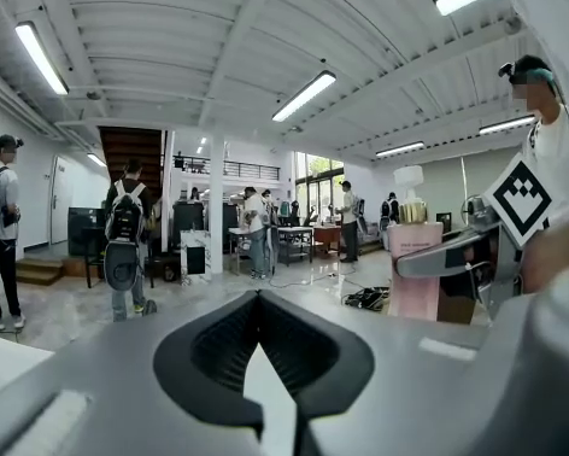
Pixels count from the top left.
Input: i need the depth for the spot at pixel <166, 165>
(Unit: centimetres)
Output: Around 294.6 cm.
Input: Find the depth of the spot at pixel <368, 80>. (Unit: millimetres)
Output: Around 1912 mm.
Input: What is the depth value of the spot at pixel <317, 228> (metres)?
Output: Around 4.509 m.
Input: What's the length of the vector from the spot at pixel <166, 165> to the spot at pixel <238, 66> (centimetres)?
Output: Around 233.3 cm.
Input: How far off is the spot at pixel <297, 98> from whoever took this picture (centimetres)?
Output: Around 191.5 cm.
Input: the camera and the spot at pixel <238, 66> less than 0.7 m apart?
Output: No.
